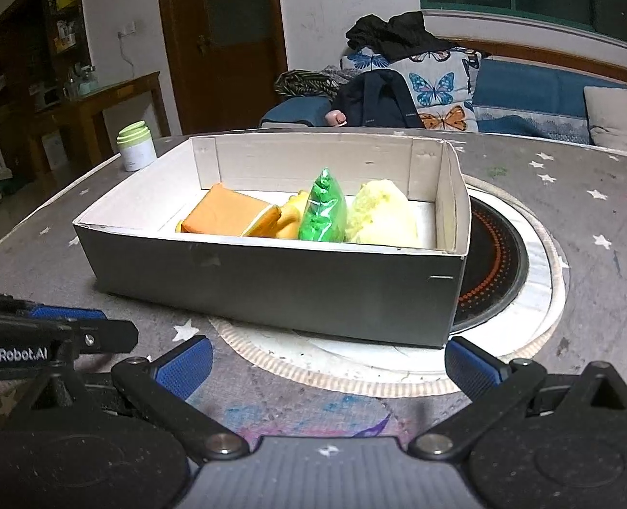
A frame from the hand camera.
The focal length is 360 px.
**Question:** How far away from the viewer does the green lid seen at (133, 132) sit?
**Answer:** 53.2 centimetres

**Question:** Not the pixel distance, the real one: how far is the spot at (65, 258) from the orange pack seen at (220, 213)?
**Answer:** 25.8 centimetres

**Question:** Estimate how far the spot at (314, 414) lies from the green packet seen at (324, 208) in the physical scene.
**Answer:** 12.2 centimetres

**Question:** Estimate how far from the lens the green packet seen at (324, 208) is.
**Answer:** 22.2 centimetres

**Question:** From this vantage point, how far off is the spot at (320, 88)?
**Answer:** 145.6 centimetres

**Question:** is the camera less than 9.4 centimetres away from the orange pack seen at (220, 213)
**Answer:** no

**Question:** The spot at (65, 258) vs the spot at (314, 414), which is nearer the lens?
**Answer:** the spot at (314, 414)

